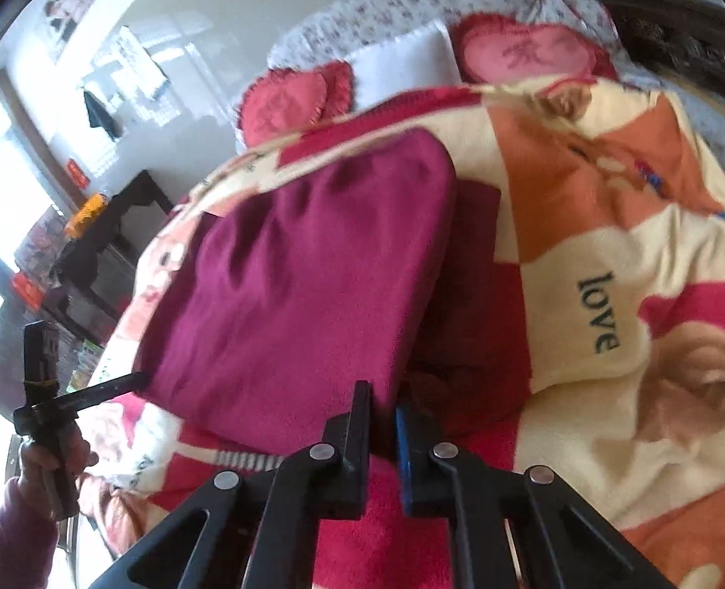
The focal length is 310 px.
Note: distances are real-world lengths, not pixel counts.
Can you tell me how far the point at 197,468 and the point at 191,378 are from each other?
0.080 m

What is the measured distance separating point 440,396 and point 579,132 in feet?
1.294

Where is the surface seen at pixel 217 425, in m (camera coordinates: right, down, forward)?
(-0.114, 0.099, 0.206)

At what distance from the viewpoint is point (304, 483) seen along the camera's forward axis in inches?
2.45

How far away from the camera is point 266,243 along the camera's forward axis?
0.871ft

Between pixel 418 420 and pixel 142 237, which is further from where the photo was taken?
pixel 142 237

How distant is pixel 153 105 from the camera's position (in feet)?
3.742

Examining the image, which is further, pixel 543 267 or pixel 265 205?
pixel 265 205

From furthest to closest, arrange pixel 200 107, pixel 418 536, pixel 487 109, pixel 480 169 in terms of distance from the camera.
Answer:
1. pixel 200 107
2. pixel 487 109
3. pixel 480 169
4. pixel 418 536

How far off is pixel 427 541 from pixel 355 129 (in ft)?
1.458

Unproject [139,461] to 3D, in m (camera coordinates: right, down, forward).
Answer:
(-0.252, 0.179, 0.241)

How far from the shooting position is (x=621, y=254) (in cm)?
15.1

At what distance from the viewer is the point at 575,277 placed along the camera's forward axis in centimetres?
16.4

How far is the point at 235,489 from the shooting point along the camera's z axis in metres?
0.060

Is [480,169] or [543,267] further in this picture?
[480,169]

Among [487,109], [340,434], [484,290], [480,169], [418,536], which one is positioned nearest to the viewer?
[340,434]

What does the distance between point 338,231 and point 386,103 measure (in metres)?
0.356

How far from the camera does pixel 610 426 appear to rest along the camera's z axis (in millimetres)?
108

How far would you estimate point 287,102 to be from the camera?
72.6 centimetres

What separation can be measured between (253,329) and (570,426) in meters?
0.220

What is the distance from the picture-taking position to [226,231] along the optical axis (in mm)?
307

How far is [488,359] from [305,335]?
0.115 m

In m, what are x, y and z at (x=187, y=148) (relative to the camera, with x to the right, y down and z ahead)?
(-0.964, -0.812, 1.369)
